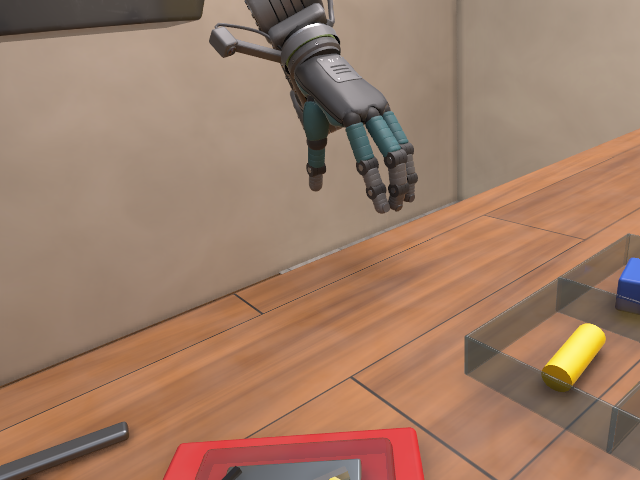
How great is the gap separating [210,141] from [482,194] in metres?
1.41

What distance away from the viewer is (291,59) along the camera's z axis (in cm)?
51.1

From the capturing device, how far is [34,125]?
156.1 centimetres

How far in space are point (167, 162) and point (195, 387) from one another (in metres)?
1.59

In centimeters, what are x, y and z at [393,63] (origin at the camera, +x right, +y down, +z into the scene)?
(35.2, -84.4, 237.0)

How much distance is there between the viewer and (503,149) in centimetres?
256.2

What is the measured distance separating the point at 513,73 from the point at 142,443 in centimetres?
249.5

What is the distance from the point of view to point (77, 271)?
174.5 centimetres

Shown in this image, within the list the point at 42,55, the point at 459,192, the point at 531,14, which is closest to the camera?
the point at 42,55

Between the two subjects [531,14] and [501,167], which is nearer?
[531,14]

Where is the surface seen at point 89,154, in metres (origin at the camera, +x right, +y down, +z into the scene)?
(-0.780, -0.289, 1.676)

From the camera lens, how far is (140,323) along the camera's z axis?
1932mm

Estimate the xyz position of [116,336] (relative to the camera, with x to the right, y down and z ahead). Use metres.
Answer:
(-0.775, 0.368, 1.888)

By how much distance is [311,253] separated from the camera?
92.80 inches

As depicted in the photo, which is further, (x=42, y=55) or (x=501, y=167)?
(x=501, y=167)

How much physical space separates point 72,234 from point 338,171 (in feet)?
3.84

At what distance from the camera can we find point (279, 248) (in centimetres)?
223.9

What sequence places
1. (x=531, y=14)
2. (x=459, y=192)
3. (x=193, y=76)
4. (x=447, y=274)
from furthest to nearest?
(x=459, y=192) → (x=531, y=14) → (x=193, y=76) → (x=447, y=274)

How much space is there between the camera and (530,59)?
229.9 centimetres

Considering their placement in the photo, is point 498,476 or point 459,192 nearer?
point 498,476

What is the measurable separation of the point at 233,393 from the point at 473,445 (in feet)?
0.56

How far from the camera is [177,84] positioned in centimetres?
179.2

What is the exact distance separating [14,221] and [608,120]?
2.31 meters
